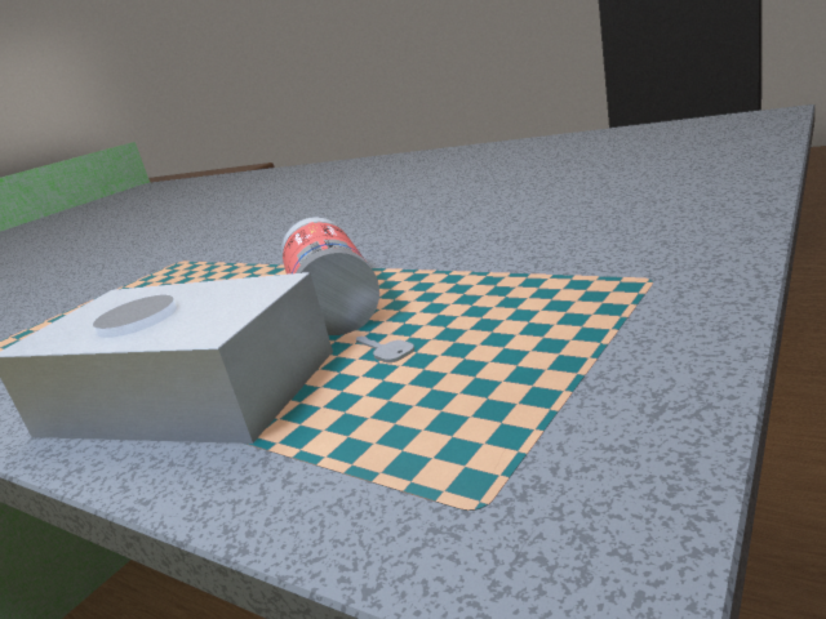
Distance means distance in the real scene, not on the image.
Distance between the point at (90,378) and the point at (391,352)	184 mm
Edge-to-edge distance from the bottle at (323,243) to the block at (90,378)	11 mm
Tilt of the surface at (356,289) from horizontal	90 deg
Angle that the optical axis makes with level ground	22 deg
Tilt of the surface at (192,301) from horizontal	0 deg
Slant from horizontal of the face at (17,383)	90 deg
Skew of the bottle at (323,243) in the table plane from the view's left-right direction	75 deg
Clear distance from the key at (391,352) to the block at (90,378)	19 mm
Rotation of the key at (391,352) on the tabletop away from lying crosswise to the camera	50 deg
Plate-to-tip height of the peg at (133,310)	6 mm
